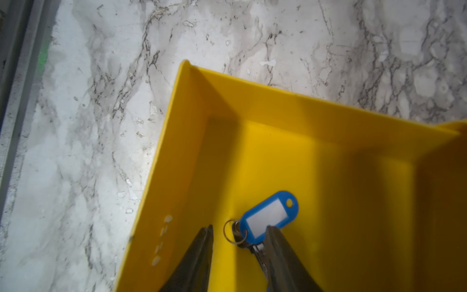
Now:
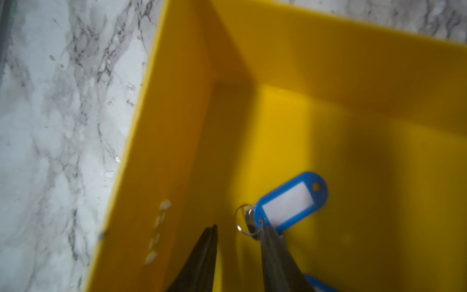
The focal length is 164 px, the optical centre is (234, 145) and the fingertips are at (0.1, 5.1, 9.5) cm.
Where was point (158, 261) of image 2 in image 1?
[160, 265]
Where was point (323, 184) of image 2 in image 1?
[294, 201]
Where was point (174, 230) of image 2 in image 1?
[174, 239]
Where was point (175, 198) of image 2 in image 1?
[175, 213]
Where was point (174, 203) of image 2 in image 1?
[174, 217]
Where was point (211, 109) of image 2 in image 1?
[205, 139]
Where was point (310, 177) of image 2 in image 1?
[284, 194]
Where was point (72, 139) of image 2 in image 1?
[90, 165]
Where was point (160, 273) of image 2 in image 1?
[161, 273]
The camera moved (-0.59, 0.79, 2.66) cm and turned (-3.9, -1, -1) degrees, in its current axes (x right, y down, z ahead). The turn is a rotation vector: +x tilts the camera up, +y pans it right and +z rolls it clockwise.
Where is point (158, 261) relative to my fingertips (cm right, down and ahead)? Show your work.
Match in image 1: (160, 265)
Lens distortion: small, but non-square pixels can throw off triangulation
Estimated depth ≈ 9.0 cm
Right of the camera ≈ -4.2 cm
Down from the camera ≈ 6.0 cm
Offset = (right, down, depth) - fingertips = (-4.2, 6.0, 9.0) - (0.1, 5.1, 9.5) = (-4.3, 0.9, -0.5) cm
Between the fingers? maybe
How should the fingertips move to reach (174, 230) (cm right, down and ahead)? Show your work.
Match in image 1: (174, 239)
Lens distortion: small
With the camera's turn undone = (174, 239) rotated by (3.9, 1, 1) degrees = (178, 223)
Disparity in y = 223 - 230 = -7 px, too small to triangulate
Estimated depth ≈ 10.0 cm
Right of the camera ≈ -3.7 cm
Down from the camera ≈ 4.9 cm
Offset = (right, down, depth) - fingertips = (-3.7, 4.9, 10.0) - (0.1, 5.1, 9.5) = (-3.8, -0.2, 0.5) cm
Between the fingers? maybe
